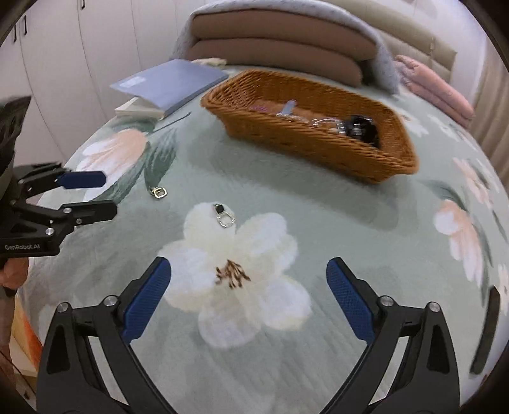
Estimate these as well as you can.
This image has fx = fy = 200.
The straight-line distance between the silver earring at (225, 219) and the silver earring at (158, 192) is 8.9cm.
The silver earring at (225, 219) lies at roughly 19.3cm from the camera.
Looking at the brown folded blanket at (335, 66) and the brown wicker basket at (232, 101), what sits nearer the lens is the brown wicker basket.
